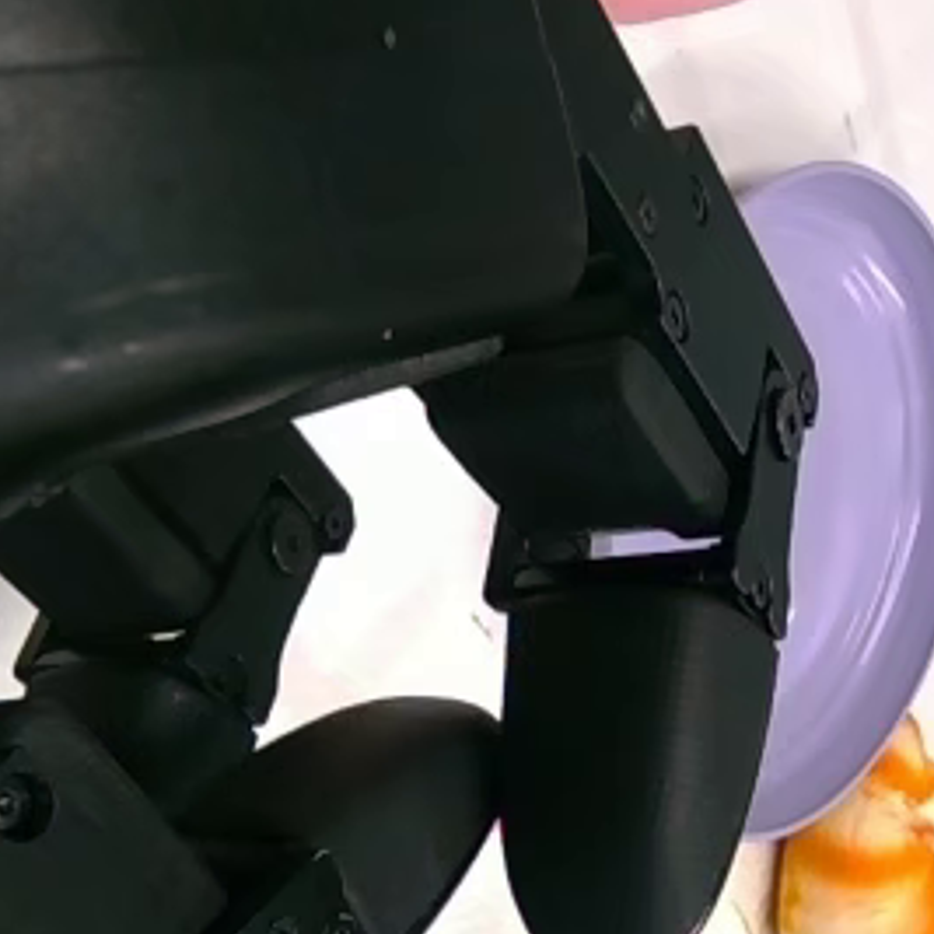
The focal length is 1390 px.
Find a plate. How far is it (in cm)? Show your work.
Location: (872, 456)
Endpoints: (857, 165), (863, 770)
Size in pixels = √((863 - 857)² + (770 - 165)²) = 605 px
True size ≈ 19.8 cm
Depth = focal length × true size / size in pixels = 1390 × 19.8 / 605 = 45.5 cm
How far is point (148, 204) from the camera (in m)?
0.063
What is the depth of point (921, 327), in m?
0.453
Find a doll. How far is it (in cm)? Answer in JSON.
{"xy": [872, 890], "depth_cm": 47.6}
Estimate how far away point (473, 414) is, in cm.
12.6
